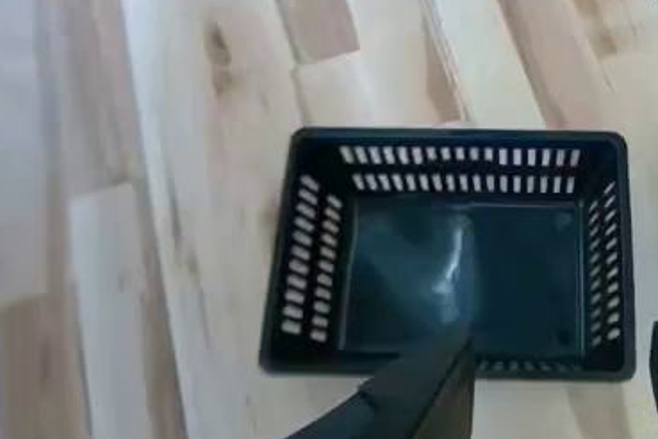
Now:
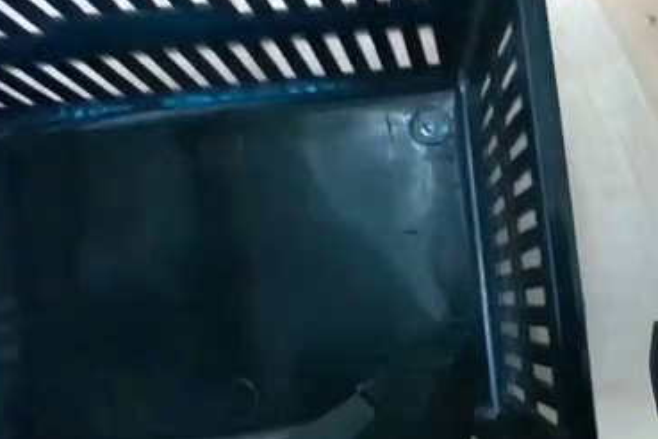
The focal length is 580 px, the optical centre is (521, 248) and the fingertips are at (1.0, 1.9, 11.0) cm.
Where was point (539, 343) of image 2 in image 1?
[612, 306]
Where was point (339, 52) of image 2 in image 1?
[530, 184]
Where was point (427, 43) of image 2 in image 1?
[569, 184]
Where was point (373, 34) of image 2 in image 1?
[548, 178]
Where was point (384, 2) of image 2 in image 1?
[558, 167]
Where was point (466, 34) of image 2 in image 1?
[588, 182]
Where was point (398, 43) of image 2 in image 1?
[557, 183]
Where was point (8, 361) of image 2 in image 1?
[366, 299]
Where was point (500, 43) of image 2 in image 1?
[605, 189]
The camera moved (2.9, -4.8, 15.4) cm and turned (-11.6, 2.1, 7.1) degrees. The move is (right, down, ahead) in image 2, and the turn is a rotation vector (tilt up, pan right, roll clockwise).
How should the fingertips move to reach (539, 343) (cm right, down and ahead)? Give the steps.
In image 1: (612, 306)
Lens distortion: small
Without the rotation = (612, 306) rotated by (11.6, -2.1, -7.1) degrees = (590, 178)
Parallax in y = 178 - 343 = -165 px
Pixels from centre = 178 - 248 = -70 px
Depth = (focal length × move down - pixels from centre × move ahead) / parallax = (580 × (-4.8) - (-70) × 15.4) / (-165) = (-2784 - (-1078)) / (-165) = -1706 / (-165) = 10.3 cm
Right of the camera = (x - centre x) × depth / focal length = (539 - 521) × 10.3 / 580 = 0.3 cm
Down from the camera = (y - centre y) × depth / focal length = (343 - 248) × 10.3 / 580 = 1.7 cm
From the fingertips = (right, down, depth) - fingertips = (0.3, 1.7, 10.3) - (1.0, 1.9, 11.0) = (-0.7, -0.2, -0.7) cm
Between the fingers? yes
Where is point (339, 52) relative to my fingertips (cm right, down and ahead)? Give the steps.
In image 1: (530, 184)
Lens distortion: small
Without the rotation = (530, 184) rotated by (11.6, -2.1, -7.1) degrees = (493, 62)
Parallax in x = 493 - 339 = 154 px
Pixels from centre = 493 - 521 = -28 px
Depth = (focal length × move right - pixels from centre × move ahead) / parallax = (580 × 2.9 - (-28) × 15.4) / 154 = (1682 - (-431.2)) / 154 = 2113.2 / 154 = 13.7 cm
Right of the camera = (x - centre x) × depth / focal length = (339 - 521) × 13.7 / 580 = -4.3 cm
Down from the camera = (y - centre y) × depth / focal length = (52 - 248) × 13.7 / 580 = -4.6 cm
From the fingertips = (right, down, depth) - fingertips = (-4.3, -4.6, 13.7) - (1.0, 1.9, 11.0) = (-5.3, -6.5, 2.7) cm
Between the fingers? no
